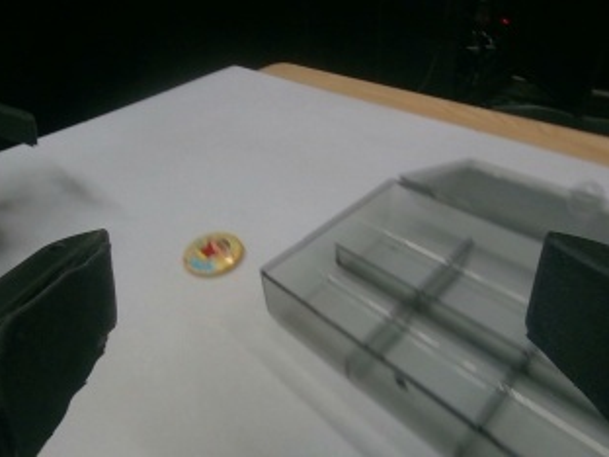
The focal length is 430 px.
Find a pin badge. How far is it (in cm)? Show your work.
Pixel: (211, 256)
Endpoints: (184, 254), (243, 254)
Size in the image = 243 − 184 = 59 px
True size ≈ 4.5 cm
Distance from the camera = focal length × true size / size in the image = 430 × 4.5 / 59 = 32.8 cm
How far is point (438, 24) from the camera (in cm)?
147.7
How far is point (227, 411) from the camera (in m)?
0.22
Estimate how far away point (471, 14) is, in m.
1.69
